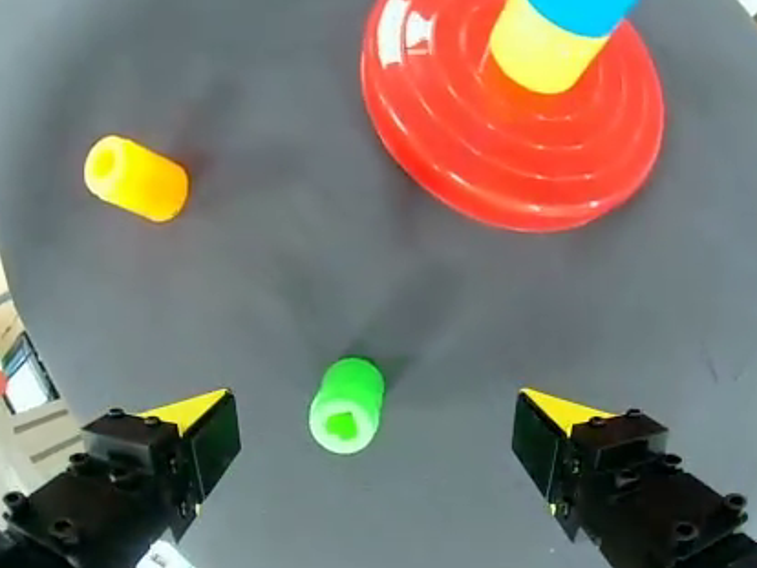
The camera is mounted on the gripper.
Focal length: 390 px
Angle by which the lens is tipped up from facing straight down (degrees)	2
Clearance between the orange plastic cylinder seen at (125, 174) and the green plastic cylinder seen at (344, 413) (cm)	10.6
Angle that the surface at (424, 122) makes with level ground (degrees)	4
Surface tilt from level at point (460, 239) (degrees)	0
